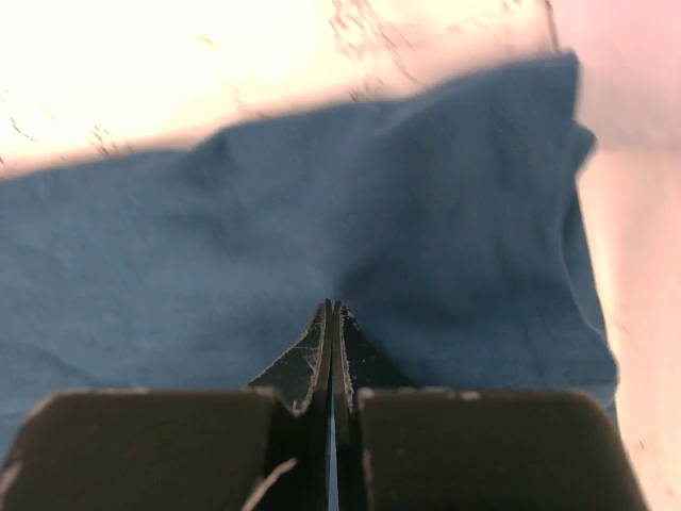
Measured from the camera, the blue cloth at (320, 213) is 146 millimeters away.
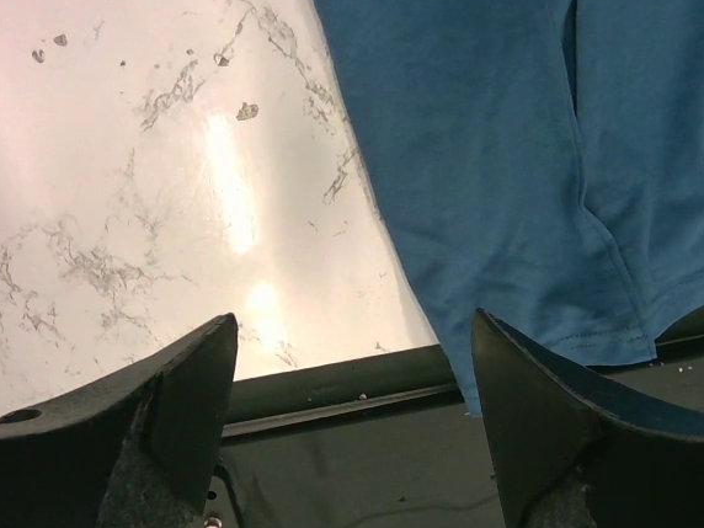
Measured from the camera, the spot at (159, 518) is 92 millimeters away.
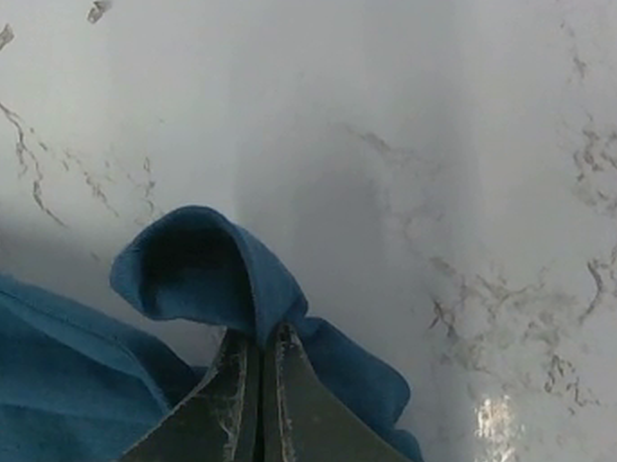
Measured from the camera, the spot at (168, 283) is 148 millimeters away.
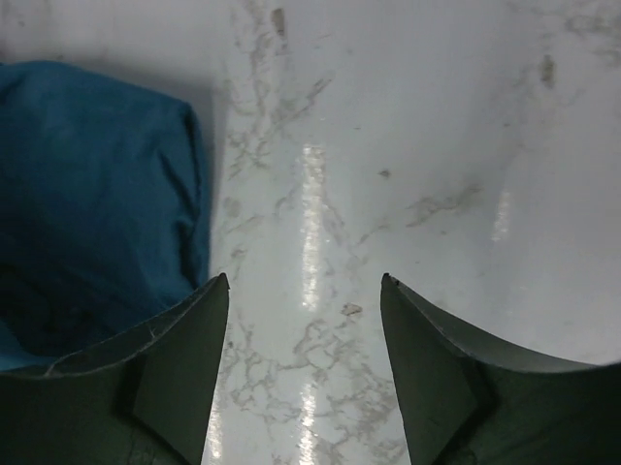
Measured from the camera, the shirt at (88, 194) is 259 millimeters away.
